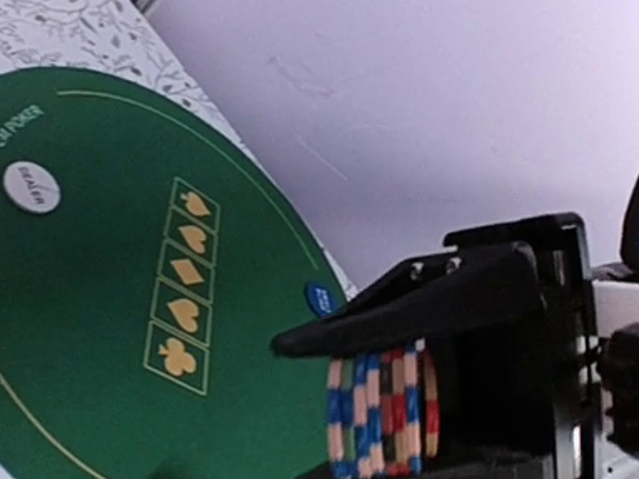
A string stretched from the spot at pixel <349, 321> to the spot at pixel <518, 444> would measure 7.4cm.
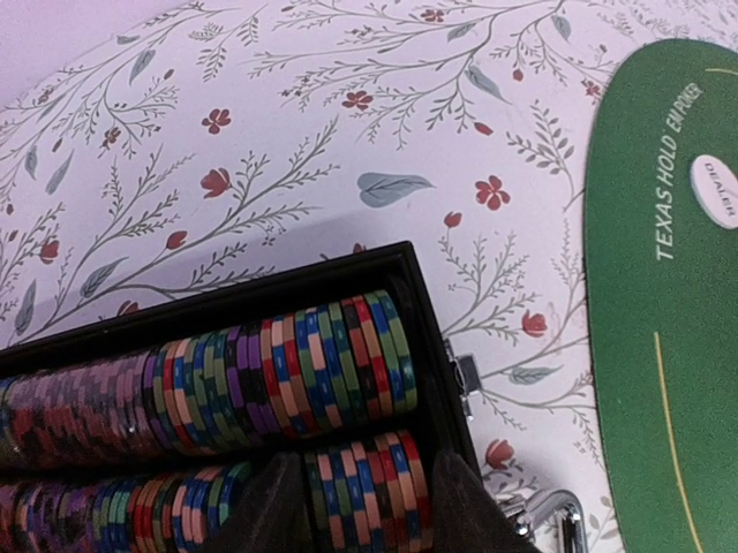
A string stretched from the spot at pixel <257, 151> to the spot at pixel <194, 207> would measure 4.0cm.
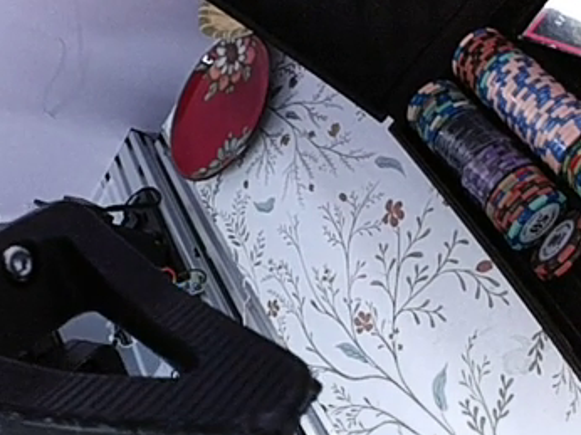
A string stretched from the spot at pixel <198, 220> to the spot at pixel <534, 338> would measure 34.5cm.
